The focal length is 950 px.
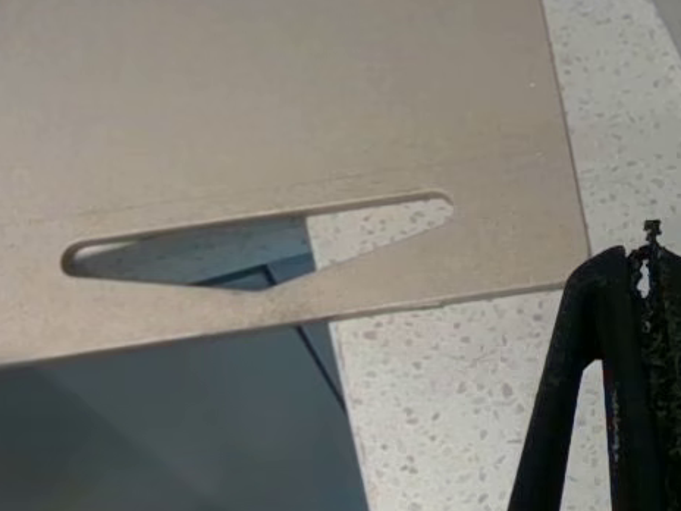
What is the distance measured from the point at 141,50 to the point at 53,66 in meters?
0.039

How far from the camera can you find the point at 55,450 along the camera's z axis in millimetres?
572

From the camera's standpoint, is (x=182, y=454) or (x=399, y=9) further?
(x=182, y=454)

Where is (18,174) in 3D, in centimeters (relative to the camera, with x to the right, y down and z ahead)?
(-13.1, -3.3, 44.1)

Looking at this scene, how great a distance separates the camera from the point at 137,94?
0.451m

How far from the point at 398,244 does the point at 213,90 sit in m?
0.116

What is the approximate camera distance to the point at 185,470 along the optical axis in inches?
24.82

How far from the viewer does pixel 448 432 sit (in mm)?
351

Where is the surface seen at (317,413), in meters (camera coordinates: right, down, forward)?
(-0.011, 0.098, 0.592)

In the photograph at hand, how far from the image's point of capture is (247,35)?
456 mm

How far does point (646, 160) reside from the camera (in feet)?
1.271

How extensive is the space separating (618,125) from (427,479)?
17.3cm

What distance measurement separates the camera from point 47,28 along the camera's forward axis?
478 millimetres

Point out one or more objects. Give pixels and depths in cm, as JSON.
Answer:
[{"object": "board", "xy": [254, 47], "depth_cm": 45.2}]

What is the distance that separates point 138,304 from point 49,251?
0.047m

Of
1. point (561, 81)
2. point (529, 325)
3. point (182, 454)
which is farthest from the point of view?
point (182, 454)

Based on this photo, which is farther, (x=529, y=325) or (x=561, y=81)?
(x=561, y=81)

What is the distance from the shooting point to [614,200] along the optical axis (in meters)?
0.382
